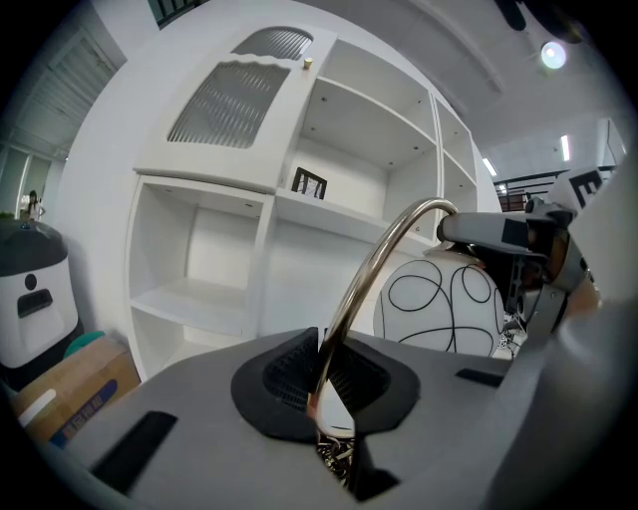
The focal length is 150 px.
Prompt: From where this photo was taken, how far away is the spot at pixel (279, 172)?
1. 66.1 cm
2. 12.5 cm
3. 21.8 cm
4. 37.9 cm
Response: 3

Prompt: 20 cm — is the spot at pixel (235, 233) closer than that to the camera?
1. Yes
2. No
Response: 2

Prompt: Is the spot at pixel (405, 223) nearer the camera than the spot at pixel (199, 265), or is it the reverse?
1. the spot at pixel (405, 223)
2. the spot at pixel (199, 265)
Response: 1

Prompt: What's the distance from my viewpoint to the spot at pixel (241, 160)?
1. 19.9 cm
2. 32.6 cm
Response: 1

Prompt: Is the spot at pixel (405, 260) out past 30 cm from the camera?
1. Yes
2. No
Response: 1

